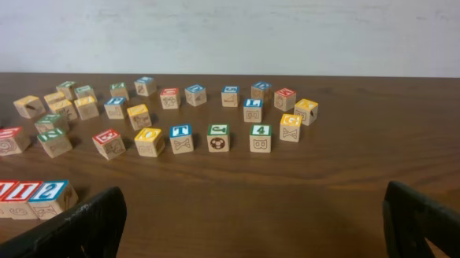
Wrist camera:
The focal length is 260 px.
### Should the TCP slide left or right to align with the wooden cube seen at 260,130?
Right.

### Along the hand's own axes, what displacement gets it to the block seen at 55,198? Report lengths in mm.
Left 208 millimetres, down 122 millimetres and forward 135 millimetres.

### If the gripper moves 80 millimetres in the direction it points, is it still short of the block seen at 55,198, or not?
Yes.

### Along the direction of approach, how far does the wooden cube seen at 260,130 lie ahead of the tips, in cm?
25.3 centimetres.

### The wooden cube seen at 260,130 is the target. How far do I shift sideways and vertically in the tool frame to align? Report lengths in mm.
Right 14 millimetres and down 102 millimetres.

